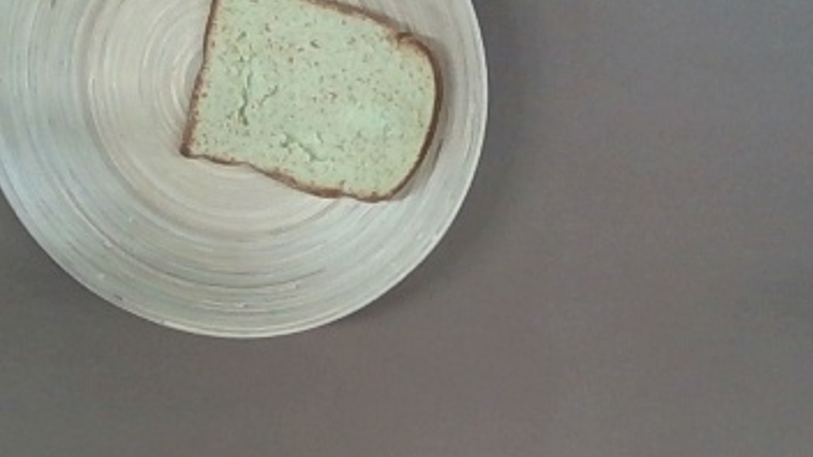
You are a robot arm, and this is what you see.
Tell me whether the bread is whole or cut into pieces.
It is a single slice that hasn't been cut into smaller pieces.
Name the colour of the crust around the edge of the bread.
Brown
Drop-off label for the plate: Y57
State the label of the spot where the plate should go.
The plate should go to Y57.
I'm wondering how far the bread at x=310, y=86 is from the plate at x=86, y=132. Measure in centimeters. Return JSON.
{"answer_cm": 14.6}
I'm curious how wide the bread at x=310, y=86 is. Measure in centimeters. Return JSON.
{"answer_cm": 14.3}
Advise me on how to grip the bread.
Gently, by the crust, without squashing it
